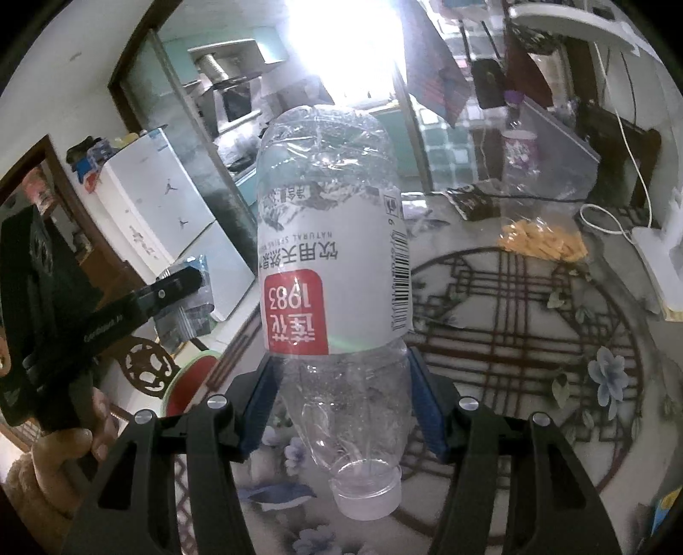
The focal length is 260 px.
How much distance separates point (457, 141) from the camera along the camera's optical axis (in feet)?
2.855

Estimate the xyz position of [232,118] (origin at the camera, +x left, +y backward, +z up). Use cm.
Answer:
(112.7, -209.7, 172.0)

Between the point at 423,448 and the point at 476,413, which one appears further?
the point at 423,448

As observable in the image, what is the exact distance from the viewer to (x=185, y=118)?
1222 mm

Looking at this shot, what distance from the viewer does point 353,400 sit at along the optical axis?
0.310 ft

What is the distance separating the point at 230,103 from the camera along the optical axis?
77.33 inches

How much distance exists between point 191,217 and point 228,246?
1.278 ft

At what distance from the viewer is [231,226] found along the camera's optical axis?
6.225 feet

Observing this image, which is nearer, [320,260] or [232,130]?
[320,260]

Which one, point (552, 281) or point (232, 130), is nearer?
point (552, 281)

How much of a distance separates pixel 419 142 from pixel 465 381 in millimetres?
987

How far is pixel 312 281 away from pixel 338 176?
40mm

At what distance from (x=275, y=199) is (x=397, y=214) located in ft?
0.160

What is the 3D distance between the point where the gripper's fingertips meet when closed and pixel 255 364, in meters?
0.326

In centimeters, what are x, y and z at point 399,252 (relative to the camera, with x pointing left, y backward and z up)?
(-2.2, -10.1, 1.4)

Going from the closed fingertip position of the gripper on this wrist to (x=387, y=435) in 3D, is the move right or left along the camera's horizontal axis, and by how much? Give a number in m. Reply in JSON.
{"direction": "right", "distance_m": 0.019}

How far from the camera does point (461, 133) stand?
2.741ft

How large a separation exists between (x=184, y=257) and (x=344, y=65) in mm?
2588

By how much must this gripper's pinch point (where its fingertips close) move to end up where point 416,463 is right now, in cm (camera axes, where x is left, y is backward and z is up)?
(-7.7, -9.4, -14.9)

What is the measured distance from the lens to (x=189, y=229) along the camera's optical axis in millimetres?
1526

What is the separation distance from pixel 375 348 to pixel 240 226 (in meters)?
2.021

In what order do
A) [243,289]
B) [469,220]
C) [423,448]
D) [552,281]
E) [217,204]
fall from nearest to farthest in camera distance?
[423,448] → [552,281] → [469,220] → [217,204] → [243,289]

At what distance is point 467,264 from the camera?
39.6 cm

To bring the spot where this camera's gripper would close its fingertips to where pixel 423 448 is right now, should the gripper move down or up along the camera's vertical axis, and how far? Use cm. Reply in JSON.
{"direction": "down", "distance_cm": 13.5}

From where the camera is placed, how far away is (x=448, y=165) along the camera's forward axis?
975mm

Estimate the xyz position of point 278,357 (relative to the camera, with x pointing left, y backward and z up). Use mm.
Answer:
(25, -96, -27)

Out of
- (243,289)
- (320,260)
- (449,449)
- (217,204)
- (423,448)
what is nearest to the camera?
(449,449)
